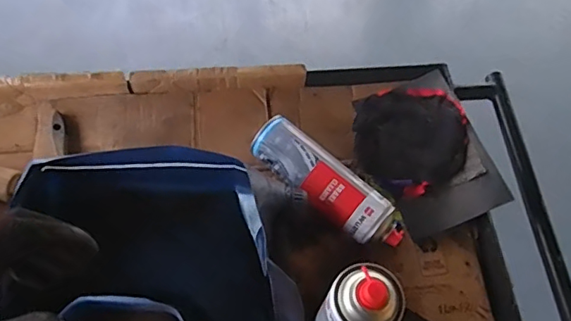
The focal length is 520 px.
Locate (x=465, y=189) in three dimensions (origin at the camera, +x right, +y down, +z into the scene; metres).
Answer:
(0.241, 0.038, 0.700)

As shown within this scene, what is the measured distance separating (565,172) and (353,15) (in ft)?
3.17

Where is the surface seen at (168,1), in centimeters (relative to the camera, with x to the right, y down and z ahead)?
(-45.4, -61.4, 202.2)

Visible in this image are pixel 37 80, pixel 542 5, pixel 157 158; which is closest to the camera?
pixel 157 158

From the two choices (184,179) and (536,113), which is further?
(536,113)

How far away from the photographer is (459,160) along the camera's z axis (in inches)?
28.10

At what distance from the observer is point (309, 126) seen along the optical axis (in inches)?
30.53

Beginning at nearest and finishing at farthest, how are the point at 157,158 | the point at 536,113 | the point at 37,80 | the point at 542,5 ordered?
the point at 157,158, the point at 37,80, the point at 536,113, the point at 542,5

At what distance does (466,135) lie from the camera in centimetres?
72.6

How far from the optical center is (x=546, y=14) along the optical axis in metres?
2.12

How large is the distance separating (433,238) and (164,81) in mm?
438

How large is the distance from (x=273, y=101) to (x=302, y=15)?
1336mm

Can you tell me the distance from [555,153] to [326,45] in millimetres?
913

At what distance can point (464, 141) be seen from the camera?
28.43 inches

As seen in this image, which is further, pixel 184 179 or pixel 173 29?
pixel 173 29

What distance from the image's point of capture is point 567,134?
1.88 meters

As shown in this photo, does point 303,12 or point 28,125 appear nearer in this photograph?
point 28,125

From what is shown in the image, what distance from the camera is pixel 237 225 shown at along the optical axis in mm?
687

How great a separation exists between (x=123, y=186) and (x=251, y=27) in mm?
1405

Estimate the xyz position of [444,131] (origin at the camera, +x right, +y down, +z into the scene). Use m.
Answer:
(0.222, -0.040, 0.730)

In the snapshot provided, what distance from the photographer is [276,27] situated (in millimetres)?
1995

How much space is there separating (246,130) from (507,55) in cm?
156.8

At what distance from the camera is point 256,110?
77.5 centimetres
